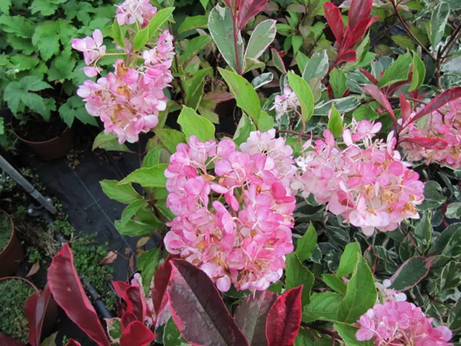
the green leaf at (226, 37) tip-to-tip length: 10 centimetres.
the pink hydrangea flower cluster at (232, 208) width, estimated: 14 centimetres.
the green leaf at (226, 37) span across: 4 centimetres.
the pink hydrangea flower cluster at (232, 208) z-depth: 60 centimetres.
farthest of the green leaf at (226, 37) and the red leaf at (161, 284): The green leaf.
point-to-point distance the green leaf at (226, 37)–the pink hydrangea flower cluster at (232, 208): 30 centimetres.
